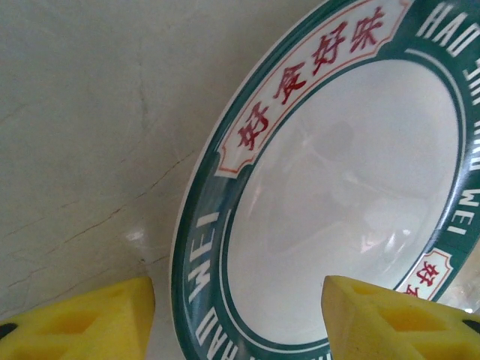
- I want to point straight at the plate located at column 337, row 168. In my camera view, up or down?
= up
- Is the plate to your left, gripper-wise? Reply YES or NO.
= NO
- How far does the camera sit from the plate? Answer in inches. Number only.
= 4.6
